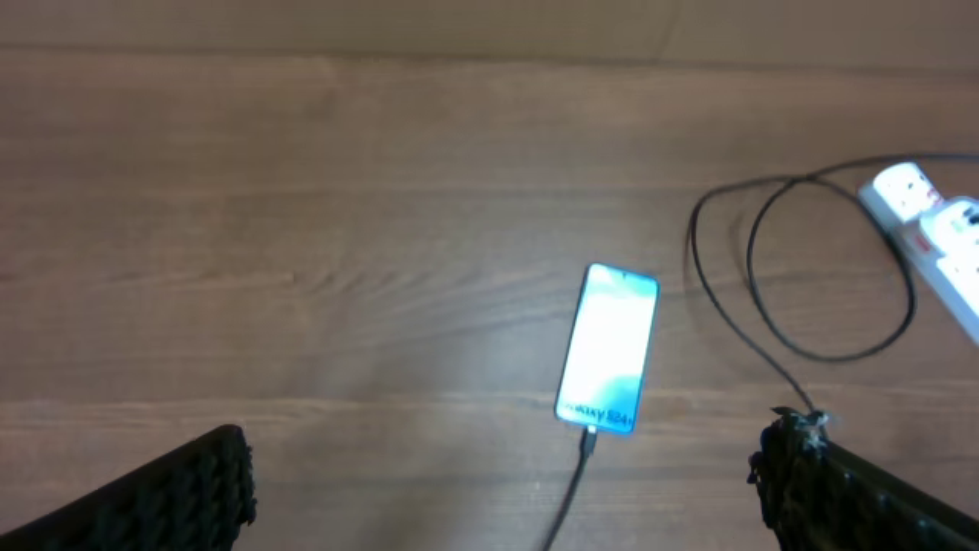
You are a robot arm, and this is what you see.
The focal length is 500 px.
**Question:** In the picture, is the white power strip further left or further right than the phone?
**Answer:** right

**Question:** Is the phone more than 2 inches wide from edge to edge? (yes/no)
**Answer:** yes

**Question:** Relative to the phone, is the white power strip up or down in the image?
**Answer:** up

